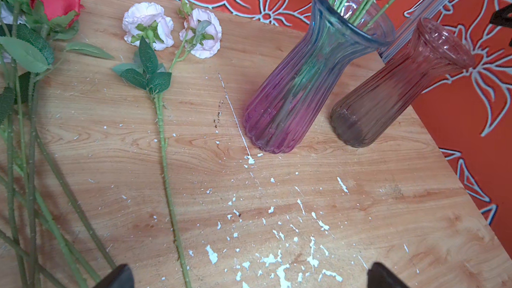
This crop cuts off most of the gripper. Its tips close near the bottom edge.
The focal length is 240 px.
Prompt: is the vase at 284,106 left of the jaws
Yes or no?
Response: no

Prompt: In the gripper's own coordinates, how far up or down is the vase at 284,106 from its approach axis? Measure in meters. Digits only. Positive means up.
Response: -0.022

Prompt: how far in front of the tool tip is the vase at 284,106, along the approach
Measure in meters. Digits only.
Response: 0.253

